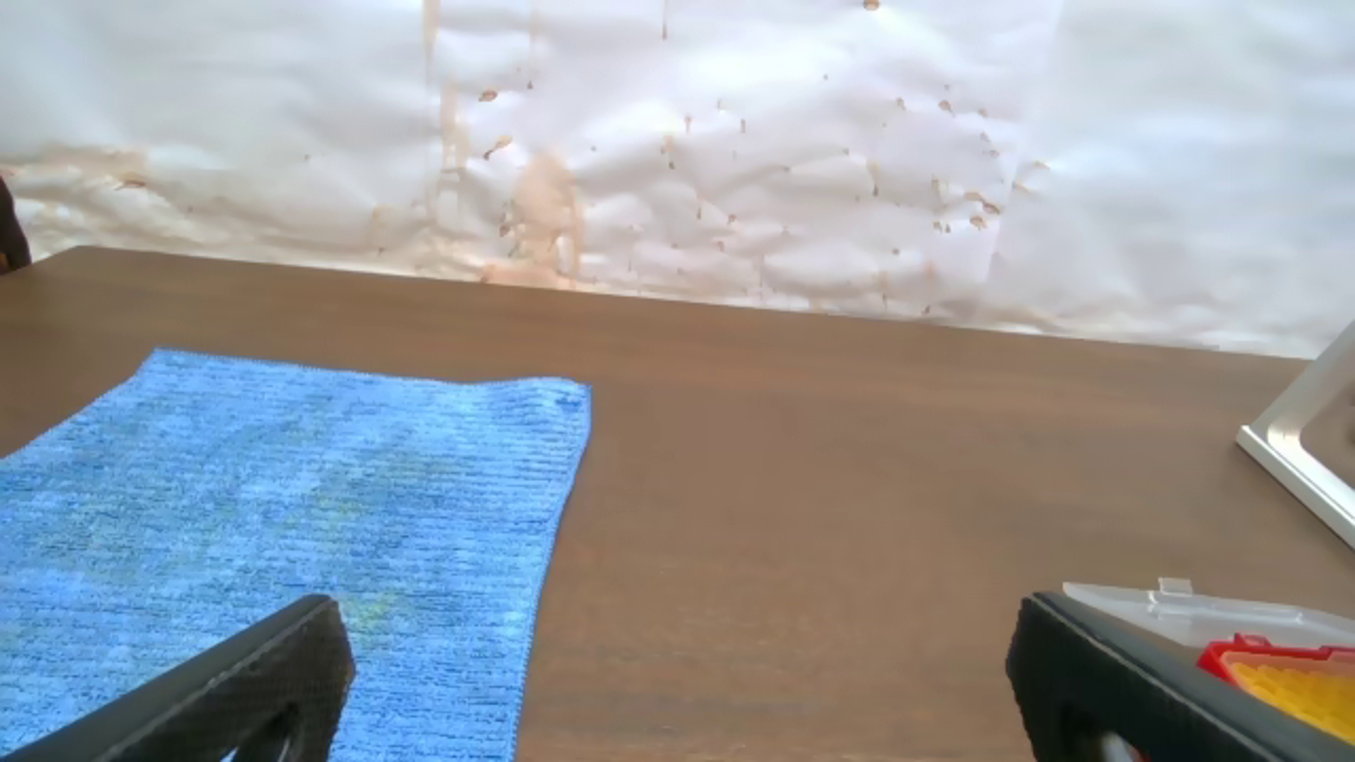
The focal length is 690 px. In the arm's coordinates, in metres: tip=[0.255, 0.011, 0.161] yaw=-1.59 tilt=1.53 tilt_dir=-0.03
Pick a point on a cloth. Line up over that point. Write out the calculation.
Cloth: at (250, 483)
Where the gripper would land: below the image
Gap right in the image ≈ -0.216 m
Gap up in the image ≈ 0.207 m
Image right, in the arm's axes = (cos(yaw), sin(yaw)) = (cos(-1.59), sin(-1.59)) = (-0.019, -1.000)
Image up, in the arm's axes = (-sin(yaw), cos(yaw)) = (1.000, -0.019)
Move = gap right × image right + gap up × image up = -0.216 × (-0.019, -1.000) + 0.207 × (1.000, -0.019) = (0.211, 0.212) m
Target = tip + move = (0.255, 0.011) + (0.211, 0.212) = (0.466, 0.223) m
Distance to move = √(0.211² + 0.212²) = 0.299 m
Lined up to begin with (within 0.02 m)? 0.299 ≥ 0.02, so no
